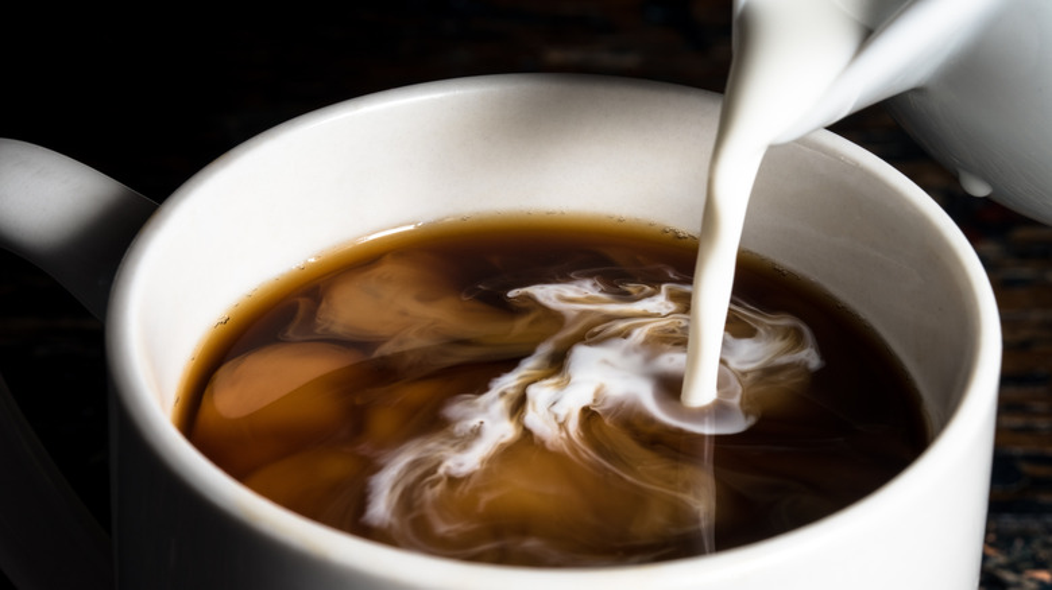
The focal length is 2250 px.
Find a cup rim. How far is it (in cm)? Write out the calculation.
Pixel: (457, 573)
Endpoints: (113, 384), (997, 364)
Size in the image = sqrt((997 - 113)^2 + (384 - 364)^2) = 884 px
Real size: about 8.2 cm
Depth = focal length * real size / size in the image = 2250 * 8.2 / 884 = 20.9 cm
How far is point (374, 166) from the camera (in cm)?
27.4
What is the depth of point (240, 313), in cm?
27.1
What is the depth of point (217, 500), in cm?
20.3
